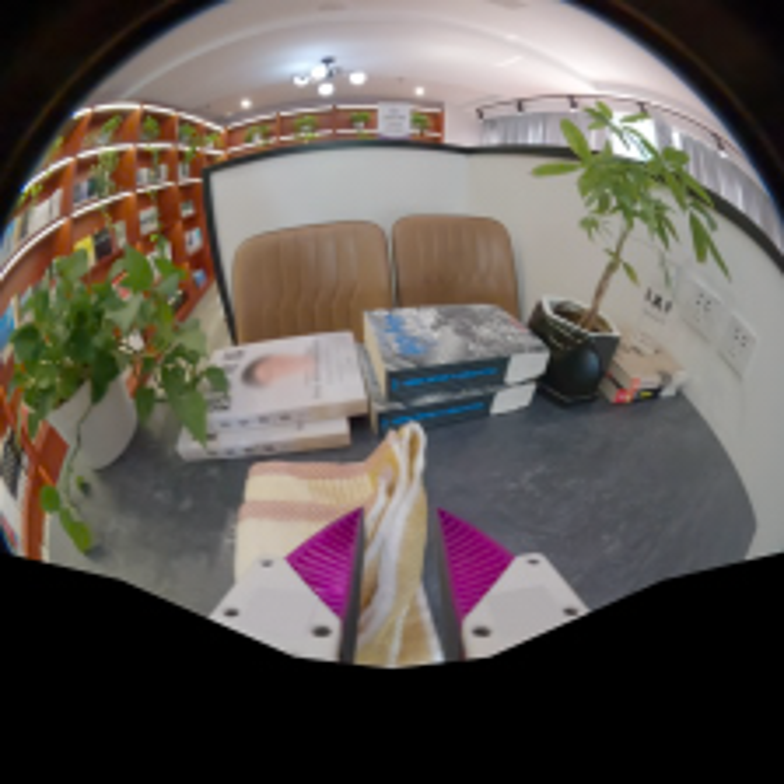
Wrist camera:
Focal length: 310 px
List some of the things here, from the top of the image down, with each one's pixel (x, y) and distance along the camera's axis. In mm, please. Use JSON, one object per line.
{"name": "brown leather chair", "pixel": [439, 257], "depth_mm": 851}
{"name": "brown leather chair", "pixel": [309, 278], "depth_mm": 721}
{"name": "thick gray book", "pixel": [414, 351], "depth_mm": 324}
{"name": "white book", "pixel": [292, 379], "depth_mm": 343}
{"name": "thick gray book", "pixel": [432, 411], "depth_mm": 339}
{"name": "white book", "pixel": [250, 442], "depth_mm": 306}

